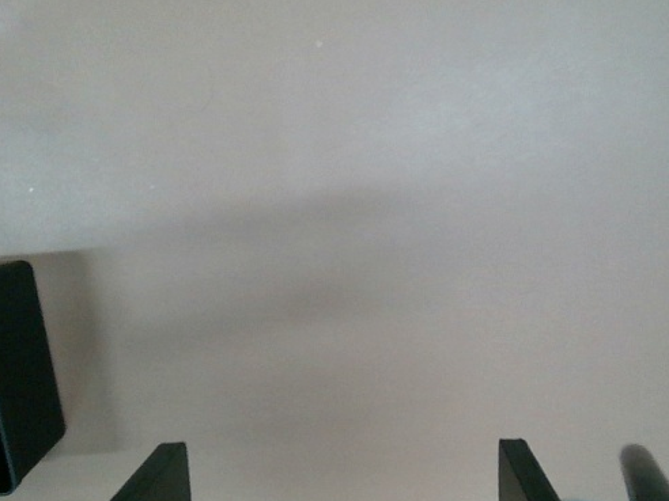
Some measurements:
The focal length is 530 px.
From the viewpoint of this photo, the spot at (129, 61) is 585 mm away.
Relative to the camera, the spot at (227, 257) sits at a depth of 610 mm.
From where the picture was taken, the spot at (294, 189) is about 586 mm away.
